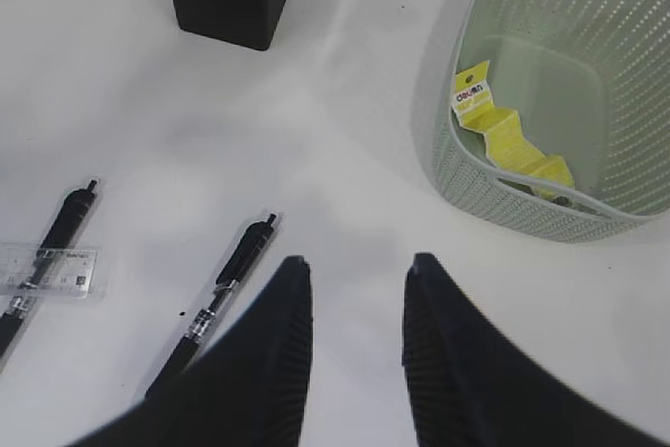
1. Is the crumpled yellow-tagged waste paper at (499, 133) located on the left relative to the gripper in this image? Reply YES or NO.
NO
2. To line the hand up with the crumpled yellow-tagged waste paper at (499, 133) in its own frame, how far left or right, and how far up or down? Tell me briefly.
The gripper should go 4.5 in right and 3.3 in down.
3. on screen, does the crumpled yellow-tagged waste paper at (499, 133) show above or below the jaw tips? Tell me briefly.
The crumpled yellow-tagged waste paper at (499, 133) appears above the jaw tips in the photo.
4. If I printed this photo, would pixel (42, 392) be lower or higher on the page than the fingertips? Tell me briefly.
Pixel (42, 392) is lower in the photo.
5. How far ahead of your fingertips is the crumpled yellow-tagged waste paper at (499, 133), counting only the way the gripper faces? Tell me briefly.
Close to 11.3 in.
